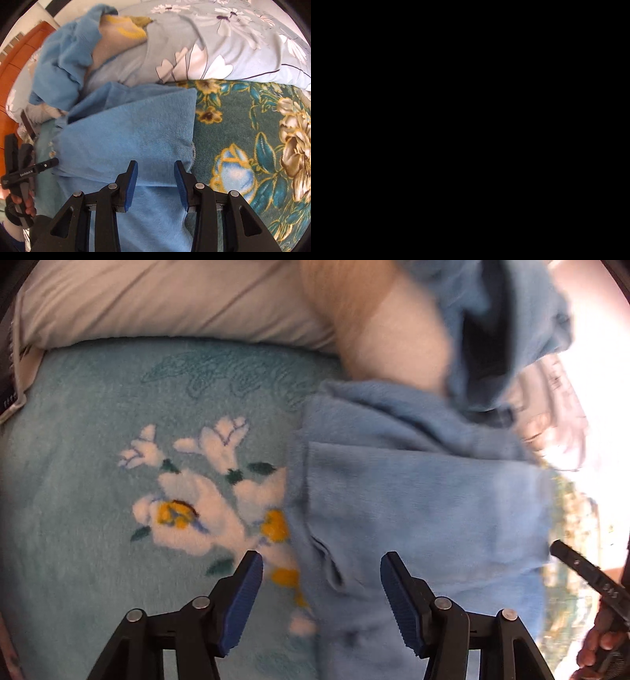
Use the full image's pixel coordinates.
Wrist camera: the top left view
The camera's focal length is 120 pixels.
Work out how far the blue garment at column 128, row 143 is from the camera's viewpoint.
=> Approximately 14.8 cm.
What's the depth to the bed at column 243, row 140?
=> Approximately 12.4 cm.
Determine whether pixel column 106, row 155 or pixel column 167, row 171 is closer to the camera.
=> Pixel column 167, row 171.
How far do you reckon the blue garment at column 128, row 143 is from the bed at column 243, row 140?
=> Approximately 15.0 cm.
